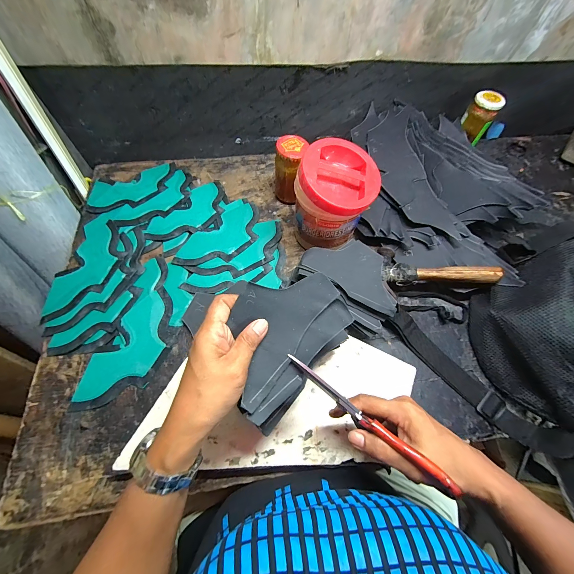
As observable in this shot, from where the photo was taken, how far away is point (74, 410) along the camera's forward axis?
34.3cm

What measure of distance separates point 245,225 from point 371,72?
0.413m

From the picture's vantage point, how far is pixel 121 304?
1.345 ft

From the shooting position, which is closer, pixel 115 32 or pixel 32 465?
pixel 32 465

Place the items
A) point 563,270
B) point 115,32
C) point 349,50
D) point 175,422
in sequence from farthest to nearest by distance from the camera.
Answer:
point 349,50
point 115,32
point 563,270
point 175,422

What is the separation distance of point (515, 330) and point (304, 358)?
1.041ft

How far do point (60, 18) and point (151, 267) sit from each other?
1.401ft

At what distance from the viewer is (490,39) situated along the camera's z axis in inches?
20.34

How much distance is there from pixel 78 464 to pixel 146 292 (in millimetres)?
237

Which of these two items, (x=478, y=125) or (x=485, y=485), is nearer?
(x=485, y=485)

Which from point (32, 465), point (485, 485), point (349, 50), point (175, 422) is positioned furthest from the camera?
point (349, 50)

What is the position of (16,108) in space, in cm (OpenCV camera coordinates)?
(-43.6, -28.7, 41.6)

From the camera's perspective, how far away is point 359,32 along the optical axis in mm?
481

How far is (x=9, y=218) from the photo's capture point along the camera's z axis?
1.358ft

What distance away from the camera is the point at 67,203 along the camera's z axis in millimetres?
478

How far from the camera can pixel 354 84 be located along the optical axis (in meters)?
0.550

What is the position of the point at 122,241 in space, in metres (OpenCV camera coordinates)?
(-0.295, -0.081, 0.462)

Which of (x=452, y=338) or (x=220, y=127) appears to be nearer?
(x=452, y=338)

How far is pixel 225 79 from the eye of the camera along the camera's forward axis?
0.511 meters

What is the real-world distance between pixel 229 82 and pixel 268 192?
0.222 meters

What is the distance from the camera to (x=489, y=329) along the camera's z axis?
0.394m

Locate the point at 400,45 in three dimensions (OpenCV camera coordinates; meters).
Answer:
(0.224, -0.474, 0.507)

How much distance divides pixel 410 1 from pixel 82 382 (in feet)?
2.668
